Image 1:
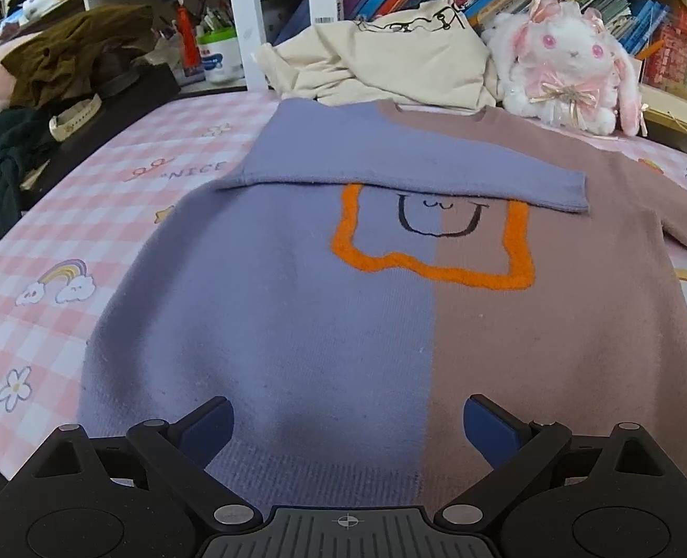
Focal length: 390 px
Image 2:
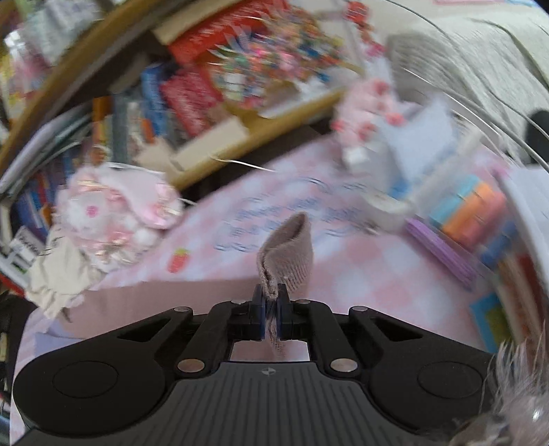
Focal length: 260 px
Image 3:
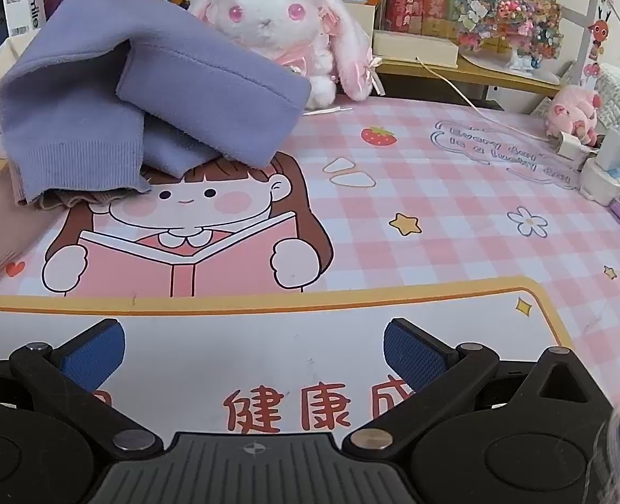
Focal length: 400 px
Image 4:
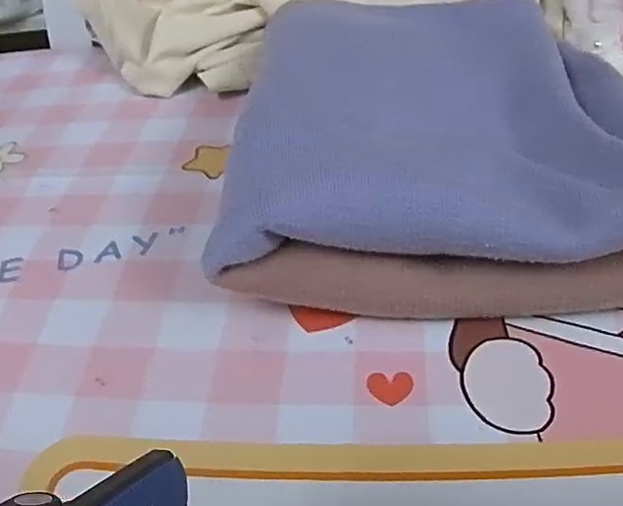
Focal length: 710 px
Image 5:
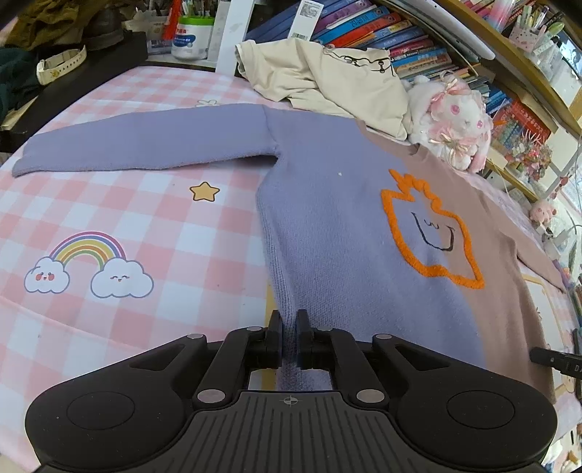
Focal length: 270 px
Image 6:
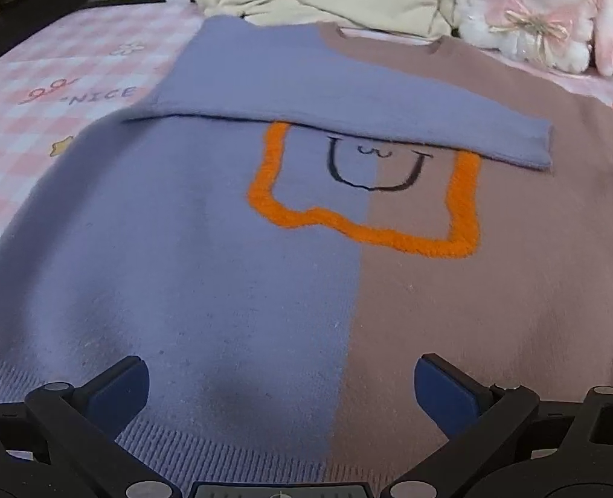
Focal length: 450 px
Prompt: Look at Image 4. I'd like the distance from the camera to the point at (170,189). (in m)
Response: 0.353 m

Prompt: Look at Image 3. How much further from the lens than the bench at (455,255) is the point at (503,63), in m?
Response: 0.233 m

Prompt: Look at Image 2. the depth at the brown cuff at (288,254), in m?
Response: 0.156 m

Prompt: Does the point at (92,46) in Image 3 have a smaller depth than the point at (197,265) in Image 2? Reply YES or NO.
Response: YES

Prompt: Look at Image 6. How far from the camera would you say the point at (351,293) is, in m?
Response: 0.208 m

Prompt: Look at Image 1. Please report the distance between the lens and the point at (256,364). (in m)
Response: 0.191 m

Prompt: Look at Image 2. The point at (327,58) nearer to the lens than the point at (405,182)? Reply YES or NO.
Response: NO

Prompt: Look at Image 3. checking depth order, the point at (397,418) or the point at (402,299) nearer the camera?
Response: The point at (397,418)

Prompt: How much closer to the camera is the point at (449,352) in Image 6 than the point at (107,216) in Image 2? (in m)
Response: 0.134 m

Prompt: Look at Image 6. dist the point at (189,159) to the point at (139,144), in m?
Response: 0.045 m

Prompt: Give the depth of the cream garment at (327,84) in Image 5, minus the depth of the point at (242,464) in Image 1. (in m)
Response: 0.245 m

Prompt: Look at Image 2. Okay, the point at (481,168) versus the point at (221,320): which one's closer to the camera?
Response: The point at (221,320)

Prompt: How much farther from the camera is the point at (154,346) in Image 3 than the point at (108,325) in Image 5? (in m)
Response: 0.079 m

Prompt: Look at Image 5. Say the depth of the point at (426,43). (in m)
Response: 0.392 m

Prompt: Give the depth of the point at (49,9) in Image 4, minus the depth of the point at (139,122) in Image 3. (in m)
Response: 0.201 m

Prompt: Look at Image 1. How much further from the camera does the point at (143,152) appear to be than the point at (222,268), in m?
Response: 0.189 m

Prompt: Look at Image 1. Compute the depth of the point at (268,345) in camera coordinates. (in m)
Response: 0.199 m

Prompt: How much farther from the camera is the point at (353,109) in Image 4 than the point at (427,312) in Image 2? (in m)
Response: 0.133 m

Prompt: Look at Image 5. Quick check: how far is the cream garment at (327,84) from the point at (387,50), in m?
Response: 0.181 m

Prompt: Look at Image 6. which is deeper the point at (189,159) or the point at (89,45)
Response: The point at (89,45)

